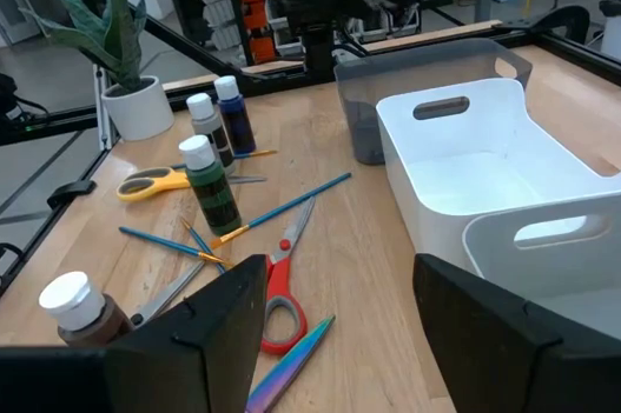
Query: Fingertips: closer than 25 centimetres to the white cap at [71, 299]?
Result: yes
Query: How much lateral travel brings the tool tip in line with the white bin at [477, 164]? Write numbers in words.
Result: right by eighteen centimetres
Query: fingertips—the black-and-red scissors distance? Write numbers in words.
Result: twenty centimetres
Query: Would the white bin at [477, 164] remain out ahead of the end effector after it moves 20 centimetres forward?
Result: yes
